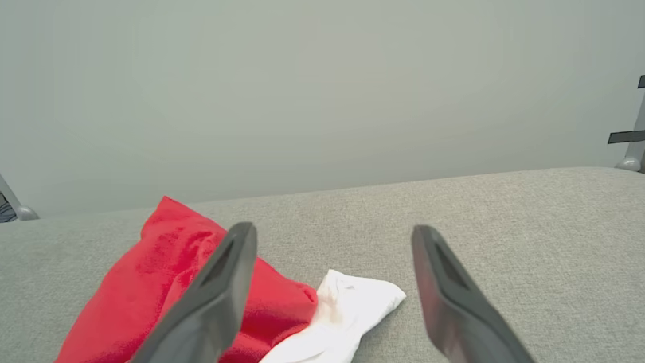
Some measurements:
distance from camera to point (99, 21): 0.60 metres
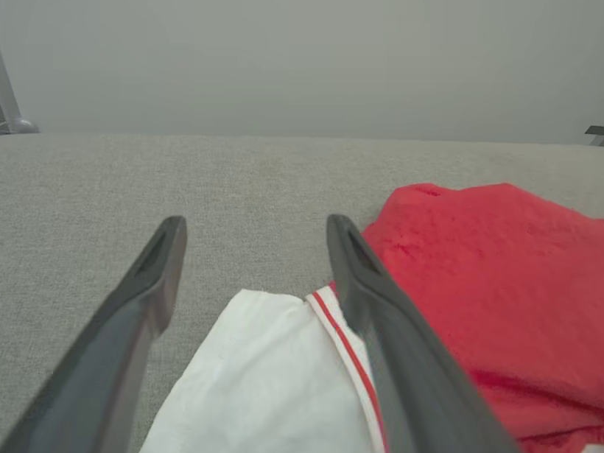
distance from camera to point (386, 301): 0.08 metres
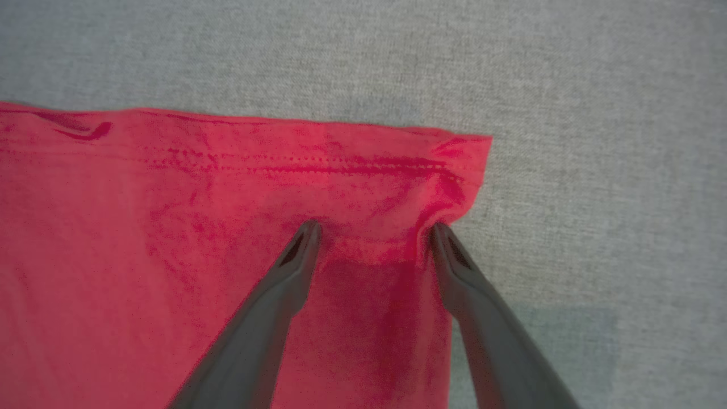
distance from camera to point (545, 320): 0.11 metres
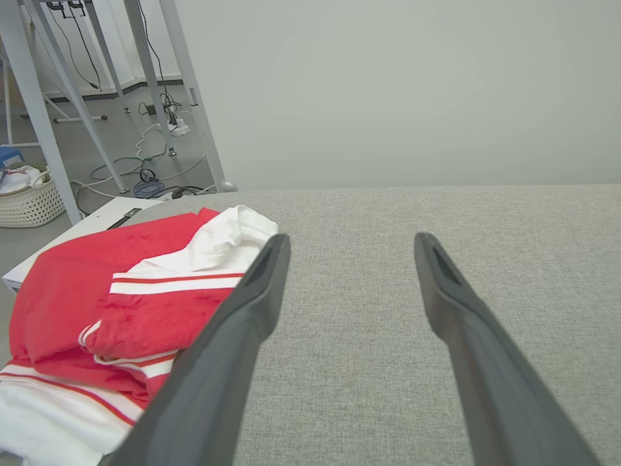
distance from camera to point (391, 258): 0.31 metres
